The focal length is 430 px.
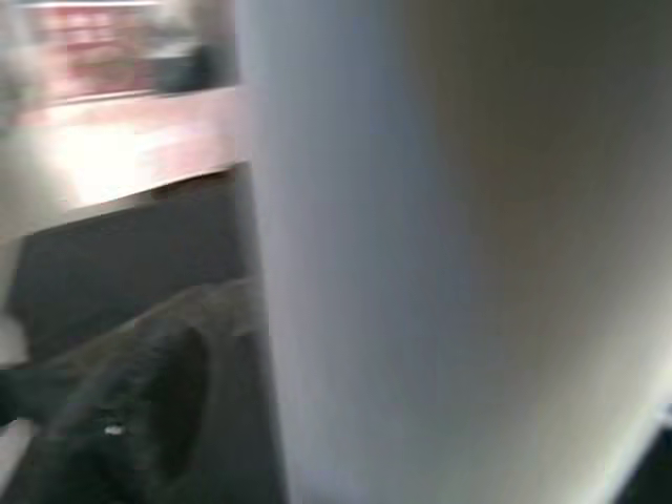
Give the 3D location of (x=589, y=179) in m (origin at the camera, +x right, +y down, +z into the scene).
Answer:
(0.067, -0.018, 0.111)

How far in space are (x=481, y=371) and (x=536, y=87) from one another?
2.82 inches

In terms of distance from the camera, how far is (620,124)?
107mm

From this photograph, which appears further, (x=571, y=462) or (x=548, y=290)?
(x=548, y=290)

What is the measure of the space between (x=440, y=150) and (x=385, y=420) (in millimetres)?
66

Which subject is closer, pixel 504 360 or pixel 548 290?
pixel 504 360

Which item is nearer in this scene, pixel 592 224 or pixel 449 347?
pixel 449 347

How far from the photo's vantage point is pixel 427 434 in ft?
0.264

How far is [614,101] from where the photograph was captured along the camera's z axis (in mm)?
105

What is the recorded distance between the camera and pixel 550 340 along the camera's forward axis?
9.1 centimetres

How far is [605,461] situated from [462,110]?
8.1 cm

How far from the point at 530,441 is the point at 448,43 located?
0.087 metres

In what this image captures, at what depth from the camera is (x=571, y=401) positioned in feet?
0.333

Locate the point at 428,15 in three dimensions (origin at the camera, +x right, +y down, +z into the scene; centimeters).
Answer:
(2.2, -5.5, 10.1)

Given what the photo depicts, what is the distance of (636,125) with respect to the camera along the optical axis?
10.7cm

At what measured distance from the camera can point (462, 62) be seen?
101 millimetres

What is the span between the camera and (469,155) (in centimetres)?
10.7

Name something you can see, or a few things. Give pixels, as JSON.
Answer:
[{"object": "leg", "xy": [441, 253]}]
